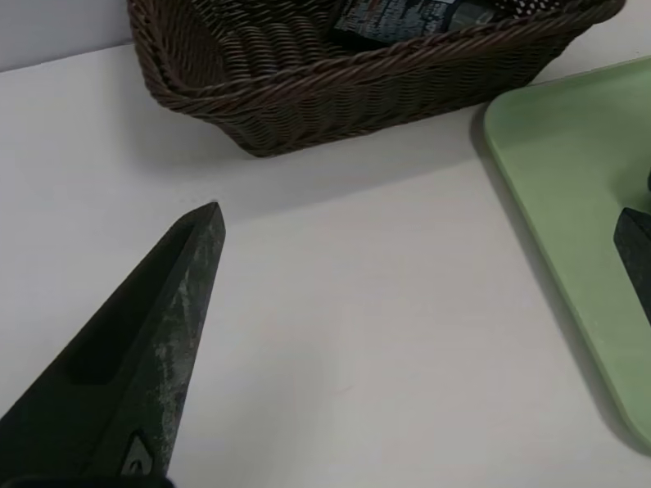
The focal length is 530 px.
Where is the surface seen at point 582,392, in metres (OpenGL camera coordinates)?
(0.146, -0.084, -0.285)

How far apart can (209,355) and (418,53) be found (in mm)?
216

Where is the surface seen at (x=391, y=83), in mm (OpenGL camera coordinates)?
(42, 100, -325)

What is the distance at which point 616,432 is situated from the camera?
273mm

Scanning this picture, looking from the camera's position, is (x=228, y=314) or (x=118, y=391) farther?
(x=228, y=314)

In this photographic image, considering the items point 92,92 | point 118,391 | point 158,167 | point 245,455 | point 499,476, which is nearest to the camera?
point 118,391

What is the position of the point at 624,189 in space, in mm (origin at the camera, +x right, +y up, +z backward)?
(205, 37, -340)

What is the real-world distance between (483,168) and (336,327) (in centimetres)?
15.5

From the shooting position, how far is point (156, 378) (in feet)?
0.28

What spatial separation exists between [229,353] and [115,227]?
131mm

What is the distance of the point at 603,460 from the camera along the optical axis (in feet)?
0.88

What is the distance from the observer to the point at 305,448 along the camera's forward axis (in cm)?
29.4

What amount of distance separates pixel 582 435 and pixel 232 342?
0.685 ft

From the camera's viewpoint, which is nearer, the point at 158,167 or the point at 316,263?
the point at 316,263

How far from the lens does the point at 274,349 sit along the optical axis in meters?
0.33

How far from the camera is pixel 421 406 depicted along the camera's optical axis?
0.30m

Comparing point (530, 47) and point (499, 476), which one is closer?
point (499, 476)

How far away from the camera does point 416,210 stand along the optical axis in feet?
1.17

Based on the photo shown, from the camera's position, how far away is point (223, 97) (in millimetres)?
292

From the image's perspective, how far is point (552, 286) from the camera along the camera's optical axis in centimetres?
31.8

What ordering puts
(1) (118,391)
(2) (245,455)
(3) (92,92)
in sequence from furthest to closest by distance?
(3) (92,92)
(2) (245,455)
(1) (118,391)

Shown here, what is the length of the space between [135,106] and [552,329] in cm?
35.6

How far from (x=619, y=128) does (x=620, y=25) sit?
120 mm
